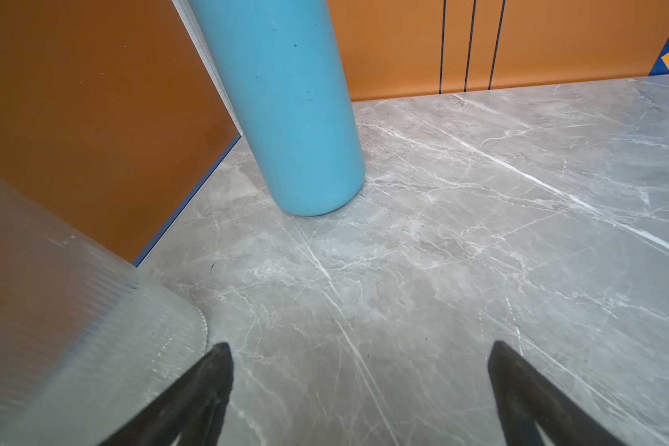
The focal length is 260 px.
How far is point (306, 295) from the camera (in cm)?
19.9
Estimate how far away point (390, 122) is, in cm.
35.1
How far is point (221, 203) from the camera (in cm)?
29.0
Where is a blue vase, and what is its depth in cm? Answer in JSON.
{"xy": [265, 22], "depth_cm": 14.9}
